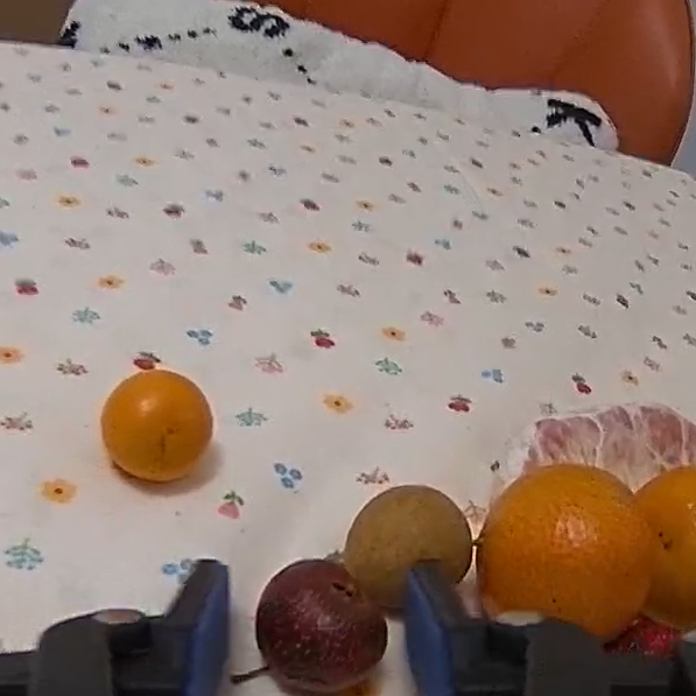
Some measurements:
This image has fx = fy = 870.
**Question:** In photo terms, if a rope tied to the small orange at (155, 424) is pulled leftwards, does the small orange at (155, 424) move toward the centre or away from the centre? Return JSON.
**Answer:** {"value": "away from the centre"}

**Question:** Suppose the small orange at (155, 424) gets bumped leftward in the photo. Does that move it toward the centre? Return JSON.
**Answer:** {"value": "no"}

